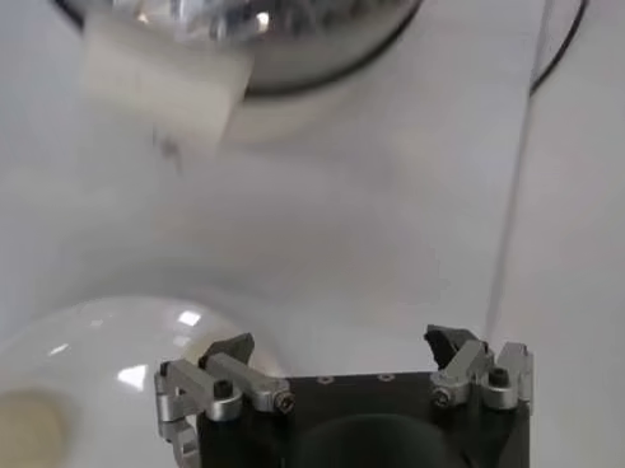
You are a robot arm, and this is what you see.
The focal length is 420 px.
For this image, determine the depth of the spot at pixel 196,192. Round it.
43 cm
Need to know the nearer one: the spot at pixel 75,131 or the spot at pixel 565,108.
the spot at pixel 75,131
Straight-line distance, the spot at pixel 75,131 to the spot at pixel 565,108? Round it.
55 cm
Depth estimate for the spot at pixel 43,422, please. Round it.
38 cm
What's the camera's distance to the spot at pixel 209,228? Round it.
43 cm
Guess how far the spot at pixel 287,406 is from the lens. Round it.
15 cm
camera to the spot at pixel 293,360 distance pls
Round it.
44 cm
